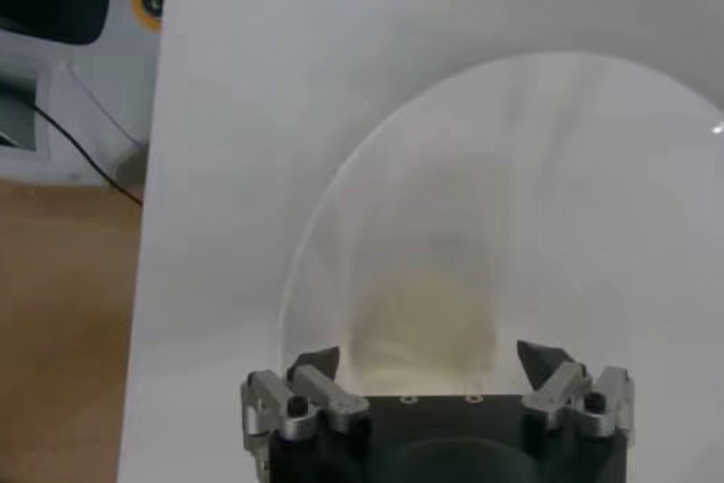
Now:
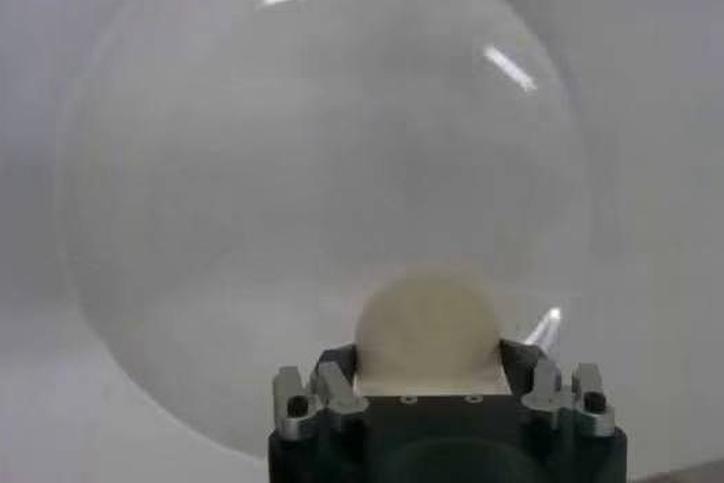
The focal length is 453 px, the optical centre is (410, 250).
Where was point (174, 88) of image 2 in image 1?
[409, 195]
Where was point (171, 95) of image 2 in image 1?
[405, 201]
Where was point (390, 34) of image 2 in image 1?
[629, 167]
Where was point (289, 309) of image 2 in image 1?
hidden
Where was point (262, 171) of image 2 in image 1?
[472, 289]
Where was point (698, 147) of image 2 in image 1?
out of view
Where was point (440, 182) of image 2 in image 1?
[644, 325]
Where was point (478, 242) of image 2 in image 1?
[671, 394]
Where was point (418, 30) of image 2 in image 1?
[658, 167]
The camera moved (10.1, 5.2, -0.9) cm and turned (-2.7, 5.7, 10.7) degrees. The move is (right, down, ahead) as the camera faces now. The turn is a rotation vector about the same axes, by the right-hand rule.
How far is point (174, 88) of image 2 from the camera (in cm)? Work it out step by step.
In image 1: (409, 195)
Lens distortion: small
Corrected for the turn = (409, 195) rotated by (2.7, -5.7, -10.7) degrees = (351, 178)
Shift in x = 351 - 174 = 177 px
Pixels from centre = 351 - 410 = -59 px
Depth = (focal length * move right - pixels from centre * move ahead) / shift = (453 * 10.1 - (-59) * (-0.9)) / 177 = (4575.3 - 53.1) / 177 = 4522.2 / 177 = 25.5 cm
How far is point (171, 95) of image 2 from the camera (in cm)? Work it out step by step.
In image 1: (405, 201)
Lens distortion: small
Corrected for the turn = (405, 201) rotated by (2.7, -5.7, -10.7) degrees = (349, 185)
Shift in x = 349 - 171 = 178 px
Pixels from centre = 349 - 410 = -61 px
Depth = (focal length * move right - pixels from centre * move ahead) / shift = (453 * 10.1 - (-61) * (-0.9)) / 178 = (4575.3 - 54.9) / 178 = 4520.4 / 178 = 25.4 cm
